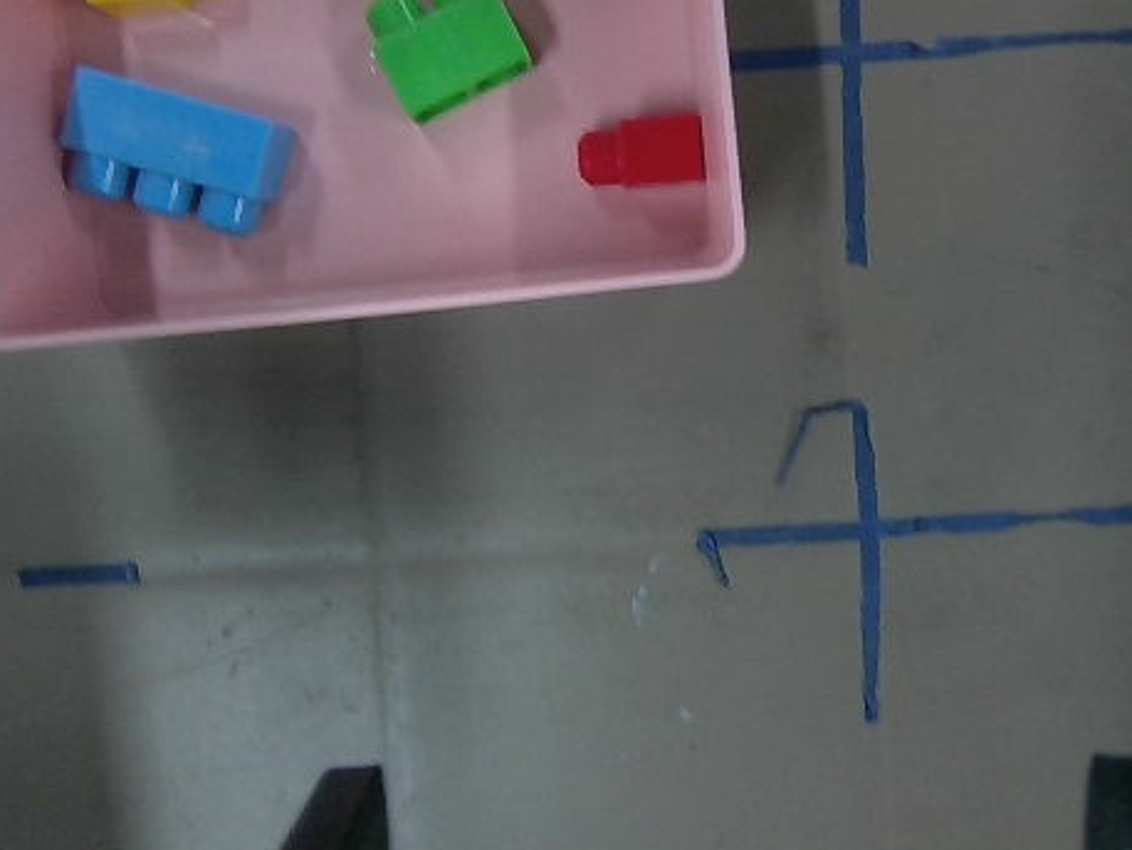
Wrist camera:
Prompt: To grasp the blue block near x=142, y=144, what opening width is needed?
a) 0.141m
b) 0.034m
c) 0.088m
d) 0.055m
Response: d)

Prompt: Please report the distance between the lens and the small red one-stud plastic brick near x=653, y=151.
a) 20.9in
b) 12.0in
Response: a)

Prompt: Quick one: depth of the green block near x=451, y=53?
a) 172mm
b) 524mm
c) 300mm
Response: b)

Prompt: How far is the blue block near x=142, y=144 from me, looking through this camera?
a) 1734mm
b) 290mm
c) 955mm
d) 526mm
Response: d)

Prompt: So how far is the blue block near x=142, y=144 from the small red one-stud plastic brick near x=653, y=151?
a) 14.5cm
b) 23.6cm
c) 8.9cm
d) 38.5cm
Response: b)

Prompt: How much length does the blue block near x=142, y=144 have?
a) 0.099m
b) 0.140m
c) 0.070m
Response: a)

